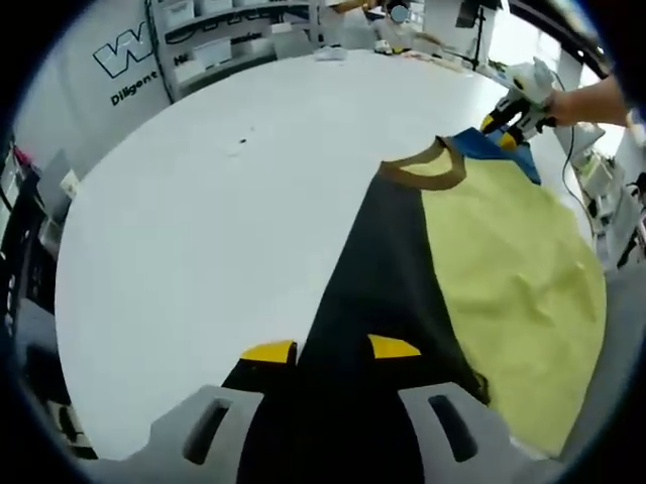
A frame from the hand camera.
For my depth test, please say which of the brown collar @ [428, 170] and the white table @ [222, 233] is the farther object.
The brown collar.
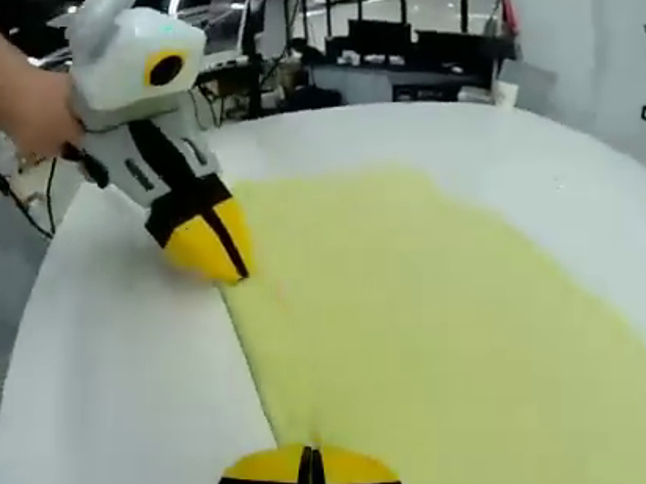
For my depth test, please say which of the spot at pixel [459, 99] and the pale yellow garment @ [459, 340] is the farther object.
The spot at pixel [459, 99].
